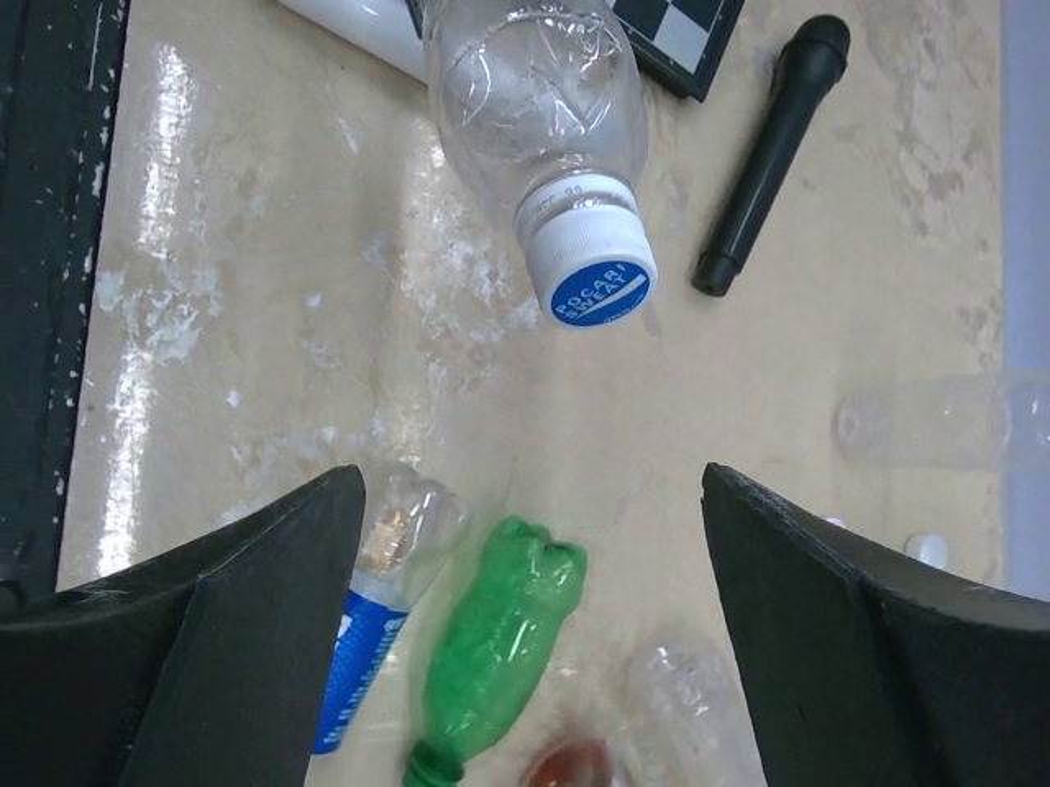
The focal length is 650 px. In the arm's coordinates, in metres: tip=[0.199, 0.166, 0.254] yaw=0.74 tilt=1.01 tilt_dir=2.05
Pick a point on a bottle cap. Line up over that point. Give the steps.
Bottle cap: pixel (588, 254)
Where the gripper would land: (376, 466)
Error right in the image ≈ 0.009 m
Error up in the image ≈ 0.051 m
Image right, in the arm's axes = (cos(yaw), sin(yaw)) = (cos(0.74), sin(0.74)) = (0.738, 0.674)
Image up, in the arm's axes = (-sin(yaw), cos(yaw)) = (-0.674, 0.738)
Move = error right · image right + error up · image up = 0.009 · (0.738, 0.674) + 0.051 · (-0.674, 0.738) = (-0.028, 0.044) m
Goal = tip + move = (0.199, 0.166) + (-0.028, 0.044) = (0.171, 0.210) m
Length of the move = √((-0.028)² + 0.044²) = 0.052 m
Lined up before moving (within 0.02 m)? 0.052 ≥ 0.02, so no
